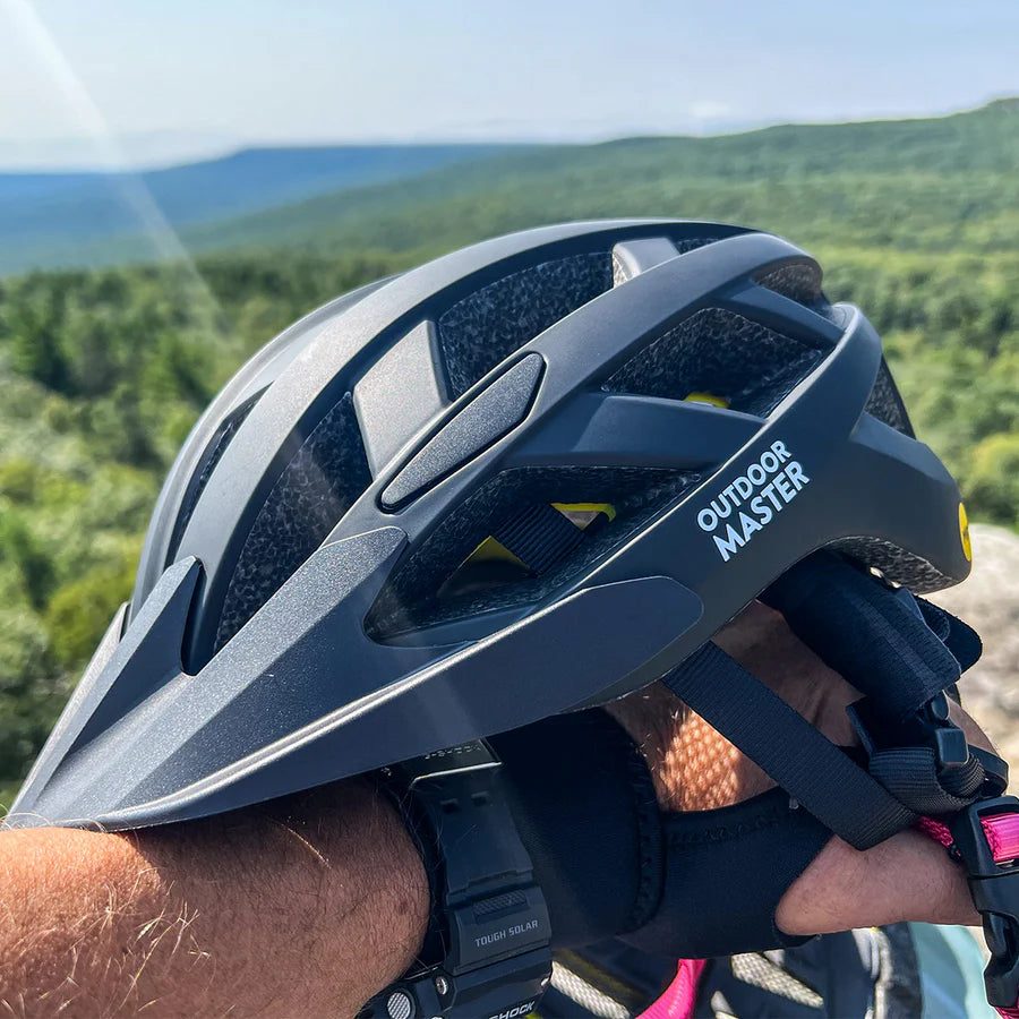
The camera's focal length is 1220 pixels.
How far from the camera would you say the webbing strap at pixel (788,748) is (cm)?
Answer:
38 cm
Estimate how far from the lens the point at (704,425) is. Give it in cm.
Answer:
39 cm
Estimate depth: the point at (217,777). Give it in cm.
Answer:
34 cm
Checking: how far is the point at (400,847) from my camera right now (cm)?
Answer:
36 cm
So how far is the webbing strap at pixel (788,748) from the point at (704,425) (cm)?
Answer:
11 cm
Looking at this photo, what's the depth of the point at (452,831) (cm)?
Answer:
36 cm
